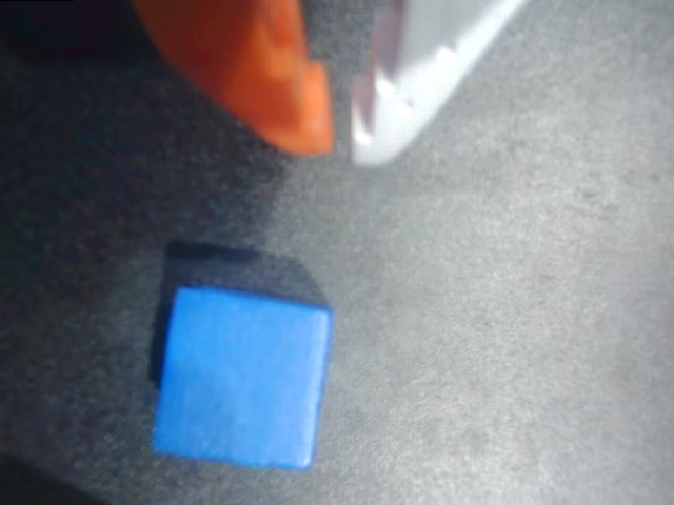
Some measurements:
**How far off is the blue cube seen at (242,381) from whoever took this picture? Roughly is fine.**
~12 centimetres

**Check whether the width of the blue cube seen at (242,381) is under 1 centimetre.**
no

